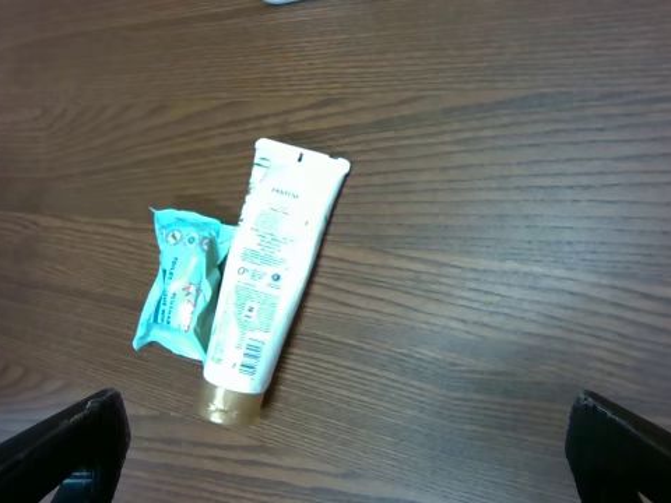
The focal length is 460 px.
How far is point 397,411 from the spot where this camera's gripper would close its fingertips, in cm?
24.2

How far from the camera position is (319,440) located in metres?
0.340

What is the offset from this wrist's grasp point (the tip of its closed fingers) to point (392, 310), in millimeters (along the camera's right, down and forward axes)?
(40, 9, 236)

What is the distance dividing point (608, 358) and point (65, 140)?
54.7 cm

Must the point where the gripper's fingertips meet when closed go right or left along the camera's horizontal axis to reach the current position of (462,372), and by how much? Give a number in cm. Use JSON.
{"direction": "right", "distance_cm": 8.4}

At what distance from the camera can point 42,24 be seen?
0.540 meters

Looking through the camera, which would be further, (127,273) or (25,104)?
(25,104)

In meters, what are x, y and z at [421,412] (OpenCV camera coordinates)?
(0.060, 0.112, 0.313)

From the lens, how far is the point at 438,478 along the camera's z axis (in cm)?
30.4

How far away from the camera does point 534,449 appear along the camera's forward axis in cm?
28.3

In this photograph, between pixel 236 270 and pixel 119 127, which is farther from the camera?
pixel 119 127

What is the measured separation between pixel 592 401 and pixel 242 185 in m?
0.348

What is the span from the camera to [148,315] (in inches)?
15.17

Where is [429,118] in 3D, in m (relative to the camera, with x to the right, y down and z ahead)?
(0.071, -0.100, 0.337)

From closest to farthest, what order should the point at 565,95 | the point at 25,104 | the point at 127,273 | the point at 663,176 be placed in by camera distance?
the point at 663,176
the point at 565,95
the point at 127,273
the point at 25,104

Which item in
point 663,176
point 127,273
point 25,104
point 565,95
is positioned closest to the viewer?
point 663,176

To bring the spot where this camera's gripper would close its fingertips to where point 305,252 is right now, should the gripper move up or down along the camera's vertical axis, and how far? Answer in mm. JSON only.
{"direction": "up", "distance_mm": 34}

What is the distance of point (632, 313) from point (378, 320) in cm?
16.3

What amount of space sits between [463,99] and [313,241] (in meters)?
0.152

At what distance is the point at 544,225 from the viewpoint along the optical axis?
29.7 cm

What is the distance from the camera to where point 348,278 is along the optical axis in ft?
1.138

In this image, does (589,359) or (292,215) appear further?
(292,215)

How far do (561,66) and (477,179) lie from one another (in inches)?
3.73

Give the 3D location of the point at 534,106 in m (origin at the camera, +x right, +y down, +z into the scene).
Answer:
(0.138, -0.100, 0.309)

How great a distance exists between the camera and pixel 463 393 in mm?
305

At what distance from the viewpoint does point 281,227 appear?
34.4 centimetres

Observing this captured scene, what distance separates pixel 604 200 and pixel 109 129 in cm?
45.7
